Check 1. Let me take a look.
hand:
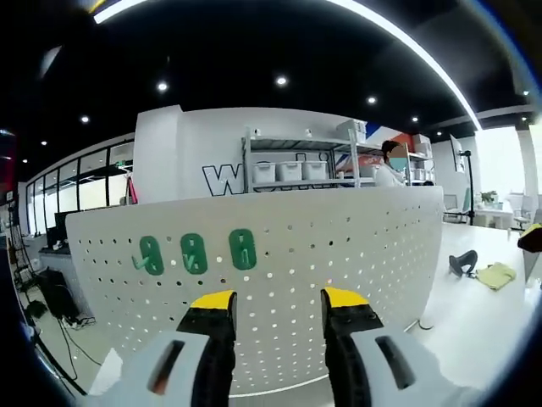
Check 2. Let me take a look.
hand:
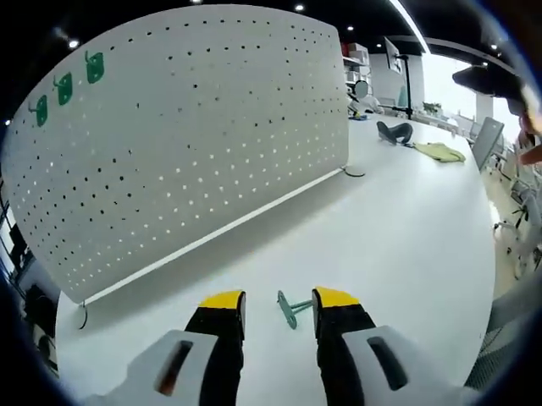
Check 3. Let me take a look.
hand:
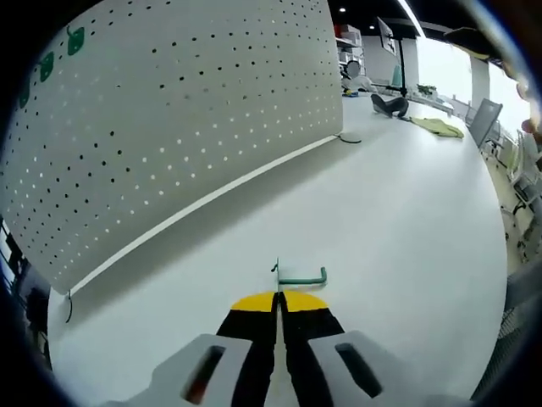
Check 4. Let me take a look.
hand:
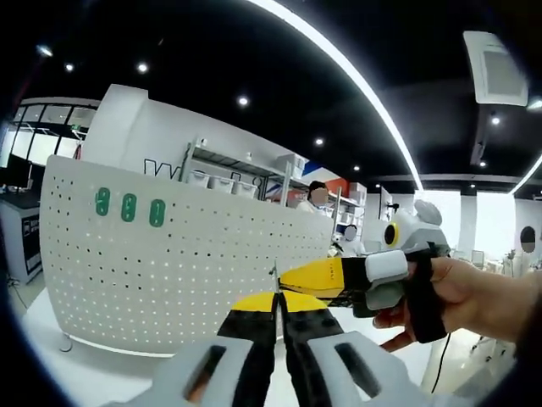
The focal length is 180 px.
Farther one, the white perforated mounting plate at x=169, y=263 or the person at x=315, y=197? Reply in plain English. Between the white perforated mounting plate at x=169, y=263 and the person at x=315, y=197, the more distant from the lens is the person.
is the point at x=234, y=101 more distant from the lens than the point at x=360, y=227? No.
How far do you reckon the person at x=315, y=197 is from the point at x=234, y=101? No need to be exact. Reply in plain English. distance from the person at x=315, y=197 to the point at x=234, y=101 is roughly 84 inches
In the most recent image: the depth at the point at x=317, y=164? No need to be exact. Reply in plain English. The distance between the lens and the point at x=317, y=164 is 163 inches.
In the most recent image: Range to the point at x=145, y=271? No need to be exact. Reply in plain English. The camera's distance to the point at x=145, y=271 comes out to 9 inches.
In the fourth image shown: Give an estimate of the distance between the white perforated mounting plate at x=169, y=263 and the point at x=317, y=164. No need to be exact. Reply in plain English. From the white perforated mounting plate at x=169, y=263 to the point at x=317, y=164 it is 166 inches.
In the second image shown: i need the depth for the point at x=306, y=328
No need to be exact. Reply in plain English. The camera's distance to the point at x=306, y=328 comes out to 6 inches.
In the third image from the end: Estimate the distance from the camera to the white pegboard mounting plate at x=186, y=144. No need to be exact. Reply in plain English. The white pegboard mounting plate at x=186, y=144 has a depth from the camera of 8 inches.
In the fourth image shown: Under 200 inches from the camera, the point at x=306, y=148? Yes.
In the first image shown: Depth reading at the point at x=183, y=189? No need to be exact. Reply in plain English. The point at x=183, y=189 has a depth from the camera of 92 inches.
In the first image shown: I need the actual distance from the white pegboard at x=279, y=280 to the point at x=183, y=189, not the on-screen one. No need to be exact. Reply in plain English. distance from the white pegboard at x=279, y=280 to the point at x=183, y=189 is roughly 100 inches
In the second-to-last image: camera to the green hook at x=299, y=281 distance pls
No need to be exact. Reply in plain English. Looking through the camera, the green hook at x=299, y=281 is about 5 inches away.
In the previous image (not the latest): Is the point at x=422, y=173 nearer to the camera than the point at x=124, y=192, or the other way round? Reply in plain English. Between the point at x=124, y=192 and the point at x=422, y=173, the one more in the foreground is the point at x=124, y=192.
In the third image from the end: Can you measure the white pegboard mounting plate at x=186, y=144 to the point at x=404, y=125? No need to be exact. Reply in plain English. The 3D distance between the white pegboard mounting plate at x=186, y=144 and the point at x=404, y=125 comes to 31 inches.
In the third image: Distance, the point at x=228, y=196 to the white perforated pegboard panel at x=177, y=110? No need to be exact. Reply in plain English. The distance from the point at x=228, y=196 to the white perforated pegboard panel at x=177, y=110 is 6 inches.
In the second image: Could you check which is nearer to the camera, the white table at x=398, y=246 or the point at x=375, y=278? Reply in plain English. Between the white table at x=398, y=246 and the point at x=375, y=278, the one closer to the camera is the point at x=375, y=278.
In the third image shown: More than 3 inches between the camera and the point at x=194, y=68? Yes.
